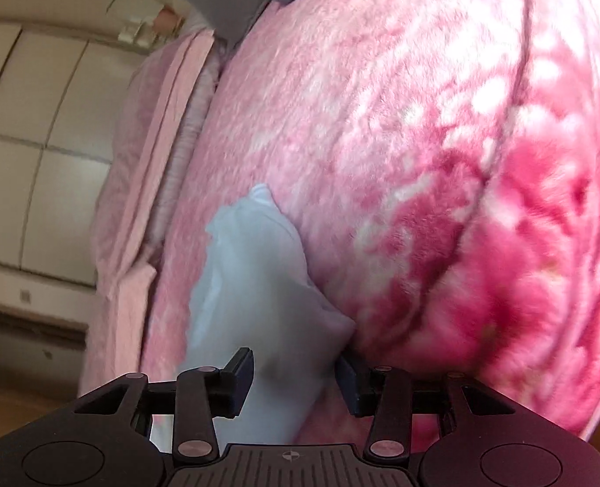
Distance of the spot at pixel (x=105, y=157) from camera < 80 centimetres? no
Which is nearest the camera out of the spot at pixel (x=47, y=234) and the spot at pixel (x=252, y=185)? the spot at pixel (x=252, y=185)
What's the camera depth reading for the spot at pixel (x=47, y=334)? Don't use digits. two hundred fifty-one centimetres
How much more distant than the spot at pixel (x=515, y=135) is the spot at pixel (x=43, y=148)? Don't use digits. one hundred fifty centimetres
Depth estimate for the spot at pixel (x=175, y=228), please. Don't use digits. seventy-three centimetres
